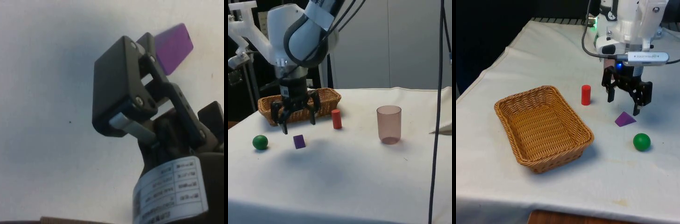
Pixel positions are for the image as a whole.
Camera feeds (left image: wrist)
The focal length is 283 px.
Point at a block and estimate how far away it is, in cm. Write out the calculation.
Position in the image: (174, 48)
Endpoints: (165, 31), (181, 62)
Apparent span = sqrt((181 - 165)**2 + (62 - 31)**2) = 35 px
Actual span ~ 3.2 cm
Distance = focal length * actual span / apparent span = 283 * 3.2 / 35 = 25.9 cm
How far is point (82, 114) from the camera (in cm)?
32.3
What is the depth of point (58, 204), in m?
0.434
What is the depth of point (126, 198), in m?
0.432
